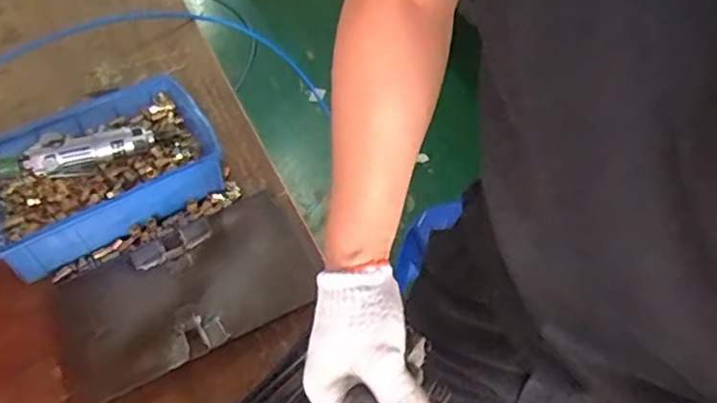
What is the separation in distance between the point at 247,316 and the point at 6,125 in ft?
1.951

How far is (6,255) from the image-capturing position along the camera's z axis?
2.124ft

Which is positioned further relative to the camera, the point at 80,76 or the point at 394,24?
the point at 80,76

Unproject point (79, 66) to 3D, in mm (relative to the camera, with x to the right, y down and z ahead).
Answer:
(-489, -236, 972)

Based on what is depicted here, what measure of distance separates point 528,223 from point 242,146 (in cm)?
55.9

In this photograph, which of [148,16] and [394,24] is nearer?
[394,24]

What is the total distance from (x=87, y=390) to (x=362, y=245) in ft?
1.230

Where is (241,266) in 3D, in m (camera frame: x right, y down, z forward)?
(-0.143, 0.079, 0.698)

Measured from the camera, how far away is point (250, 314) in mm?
662

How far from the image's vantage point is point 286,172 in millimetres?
1779

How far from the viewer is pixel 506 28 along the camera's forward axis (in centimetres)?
31.9

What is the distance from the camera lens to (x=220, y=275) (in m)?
0.690

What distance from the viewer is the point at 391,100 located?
44.5 cm

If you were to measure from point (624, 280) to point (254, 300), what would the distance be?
17.04 inches

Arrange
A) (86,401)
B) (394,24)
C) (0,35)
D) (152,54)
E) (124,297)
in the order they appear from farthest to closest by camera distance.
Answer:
(0,35) > (152,54) > (124,297) > (86,401) > (394,24)

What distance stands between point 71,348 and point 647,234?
23.61 inches

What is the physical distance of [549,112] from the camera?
12.77 inches

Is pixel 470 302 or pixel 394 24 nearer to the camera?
pixel 394 24

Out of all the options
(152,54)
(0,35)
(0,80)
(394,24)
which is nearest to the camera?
(394,24)

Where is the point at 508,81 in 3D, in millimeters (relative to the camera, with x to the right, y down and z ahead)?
(88, -71, 341)

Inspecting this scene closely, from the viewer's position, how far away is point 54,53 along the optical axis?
94.8 cm

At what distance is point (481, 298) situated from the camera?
1.984ft

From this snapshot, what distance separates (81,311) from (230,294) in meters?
0.180
